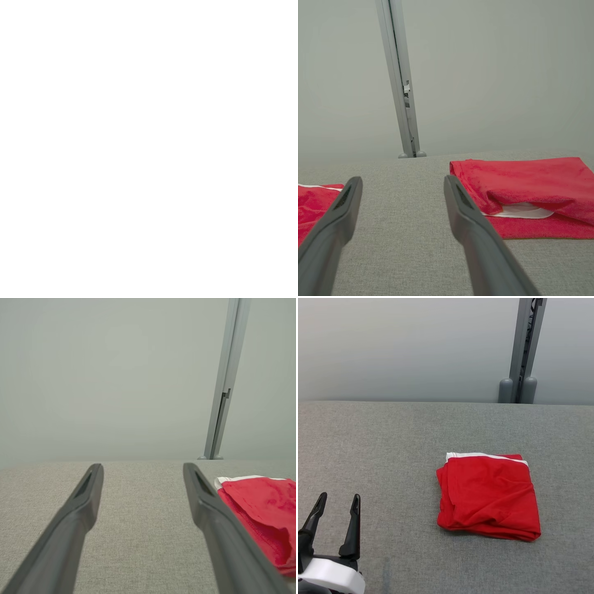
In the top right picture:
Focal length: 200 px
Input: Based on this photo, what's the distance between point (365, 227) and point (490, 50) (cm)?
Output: That's roughly 64.4 cm.
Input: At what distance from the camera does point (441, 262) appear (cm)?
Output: About 23.3 cm from the camera.
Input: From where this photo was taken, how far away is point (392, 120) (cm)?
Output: The depth is 74.5 cm.
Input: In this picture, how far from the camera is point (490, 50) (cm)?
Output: The camera is 69.7 cm from point (490, 50).
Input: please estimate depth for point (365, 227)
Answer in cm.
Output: About 29.2 cm.
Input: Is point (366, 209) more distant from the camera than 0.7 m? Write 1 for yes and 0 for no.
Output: 0
